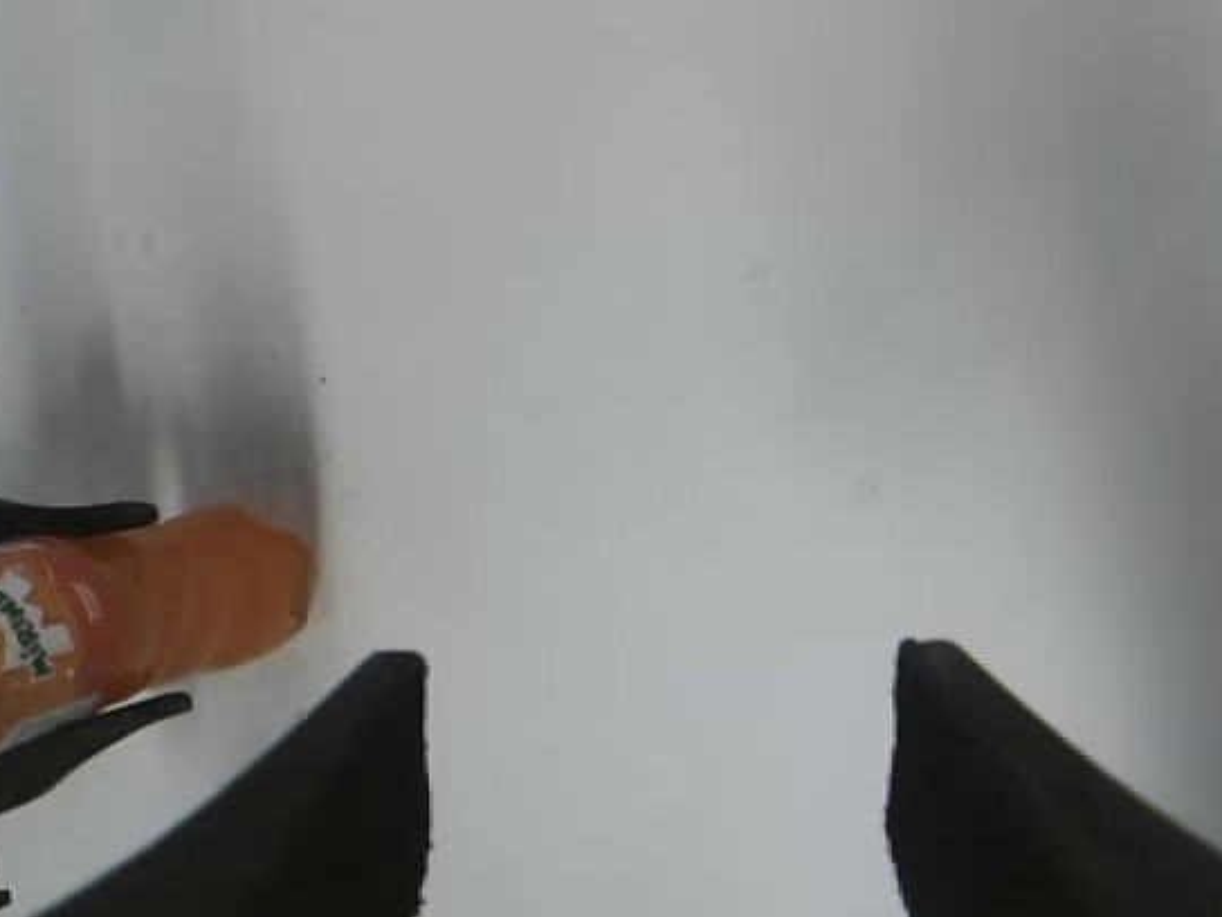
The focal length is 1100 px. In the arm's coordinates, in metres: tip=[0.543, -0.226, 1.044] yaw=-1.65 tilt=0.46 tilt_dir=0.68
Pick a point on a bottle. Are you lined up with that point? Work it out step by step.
Bottle: at (66, 628)
Spot straight below the gripper: (901, 500)
Error right in the picture ≈ -0.216 m
Error up in the picture ≈ -0.029 m
Picture right, in the arm's axes = (cos(yaw), sin(yaw)) = (cos(-1.65), sin(-1.65)) = (-0.079, -0.997)
Picture up, in the arm's axes = (-sin(yaw), cos(yaw)) = (0.997, -0.079)
Move = error right * picture right + error up * picture up = -0.216 * (-0.079, -0.997) + (-0.029) * (0.997, -0.079) = (-0.012, 0.218) m
Goal = tip + move = (0.543, -0.226) + (-0.012, 0.218) = (0.531, -0.008) m
Distance to move = sqrt((-0.012)^2 + 0.218^2) = 0.218 m
Lined up (within 0.02 m)? 0.218 >= 0.02, so no
